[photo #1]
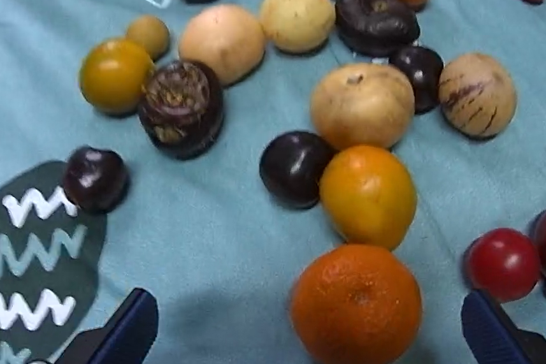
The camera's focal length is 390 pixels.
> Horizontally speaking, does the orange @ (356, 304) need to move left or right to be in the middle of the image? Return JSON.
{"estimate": "left"}
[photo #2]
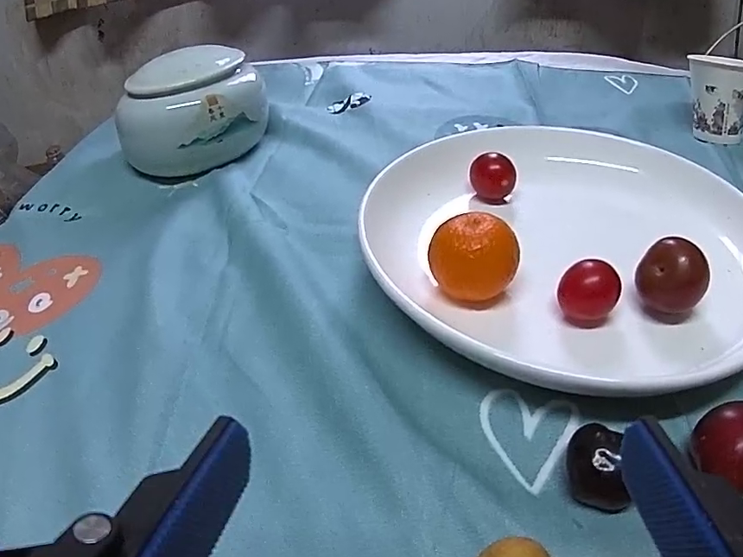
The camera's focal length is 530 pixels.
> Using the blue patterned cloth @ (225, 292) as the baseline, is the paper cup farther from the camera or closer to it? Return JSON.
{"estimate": "farther"}
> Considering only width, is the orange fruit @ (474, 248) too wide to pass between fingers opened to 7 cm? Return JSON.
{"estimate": false}
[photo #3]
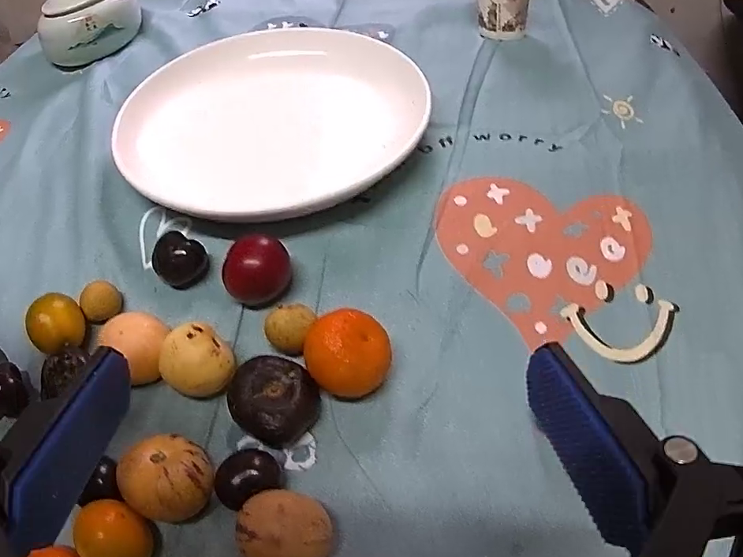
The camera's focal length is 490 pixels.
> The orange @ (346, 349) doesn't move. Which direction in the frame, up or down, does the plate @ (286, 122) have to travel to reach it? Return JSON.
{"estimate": "down"}
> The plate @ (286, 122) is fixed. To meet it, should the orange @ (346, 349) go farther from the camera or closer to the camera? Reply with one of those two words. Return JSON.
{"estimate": "farther"}
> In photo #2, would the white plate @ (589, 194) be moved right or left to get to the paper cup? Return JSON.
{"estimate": "right"}
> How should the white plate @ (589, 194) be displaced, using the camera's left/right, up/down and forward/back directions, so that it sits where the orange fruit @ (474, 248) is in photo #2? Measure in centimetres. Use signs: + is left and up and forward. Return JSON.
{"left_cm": 9.1, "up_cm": -4.5, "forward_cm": -10.9}
